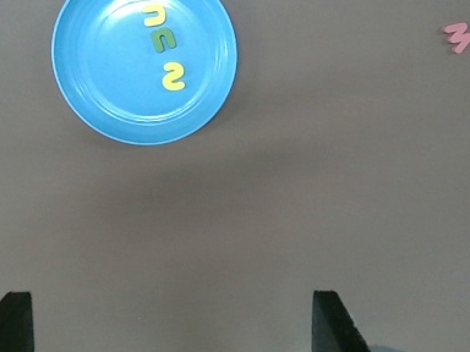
The distance separating the blue plate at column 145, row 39 from the fingertips is thirty-nine centimetres.
